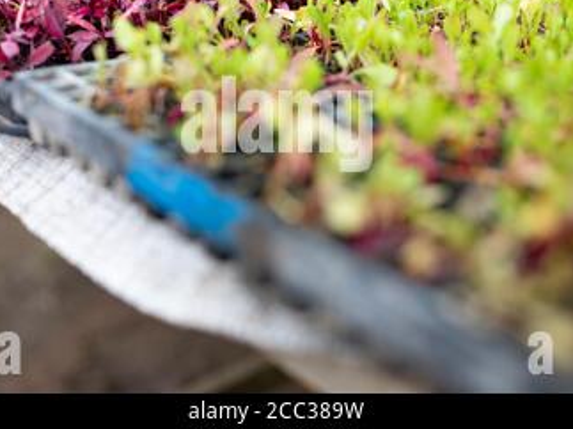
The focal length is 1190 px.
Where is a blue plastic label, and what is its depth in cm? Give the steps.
Pixel: (187, 197)
Edges: (130, 158), (236, 238)
Span in the image = sqrt((236 - 130)^2 + (238 - 158)^2) = 133 px
Physical span ≈ 7.9 cm
Depth = focal length * physical span / span in the image = 1190 * 7.9 / 133 = 70.7 cm
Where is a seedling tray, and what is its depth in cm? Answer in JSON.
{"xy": [284, 250], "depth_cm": 64.9}
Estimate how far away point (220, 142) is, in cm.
73.4
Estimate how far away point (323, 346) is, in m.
0.651
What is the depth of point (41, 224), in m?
0.816
